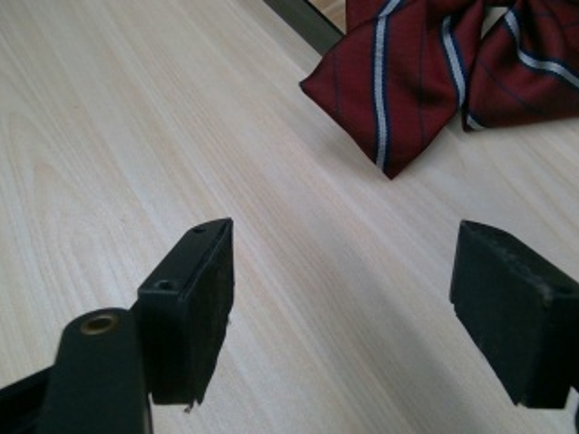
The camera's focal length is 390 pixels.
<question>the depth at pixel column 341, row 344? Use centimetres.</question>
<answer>16.3 centimetres.</answer>
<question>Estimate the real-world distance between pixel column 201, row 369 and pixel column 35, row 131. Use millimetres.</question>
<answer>213 millimetres.</answer>
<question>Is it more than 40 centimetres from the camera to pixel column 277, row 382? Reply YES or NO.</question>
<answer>NO.</answer>
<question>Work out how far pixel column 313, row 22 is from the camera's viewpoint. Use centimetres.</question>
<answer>20.7 centimetres.</answer>
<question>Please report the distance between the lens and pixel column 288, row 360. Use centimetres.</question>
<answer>16.4 centimetres.</answer>
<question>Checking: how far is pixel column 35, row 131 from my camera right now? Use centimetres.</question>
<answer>22.8 centimetres.</answer>
